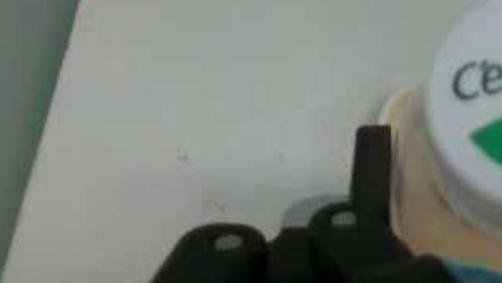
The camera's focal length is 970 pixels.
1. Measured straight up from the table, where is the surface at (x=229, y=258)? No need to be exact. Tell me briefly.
Relative to the table, the height of the surface at (x=229, y=258) is 10 inches.
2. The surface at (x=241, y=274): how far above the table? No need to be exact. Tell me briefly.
Relative to the table, the height of the surface at (x=241, y=274) is 10 inches.
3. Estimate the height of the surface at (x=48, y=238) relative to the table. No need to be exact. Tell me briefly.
The surface at (x=48, y=238) is 0 inches above the table.
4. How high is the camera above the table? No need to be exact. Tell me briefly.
The lens's height over the table is 15 inches.
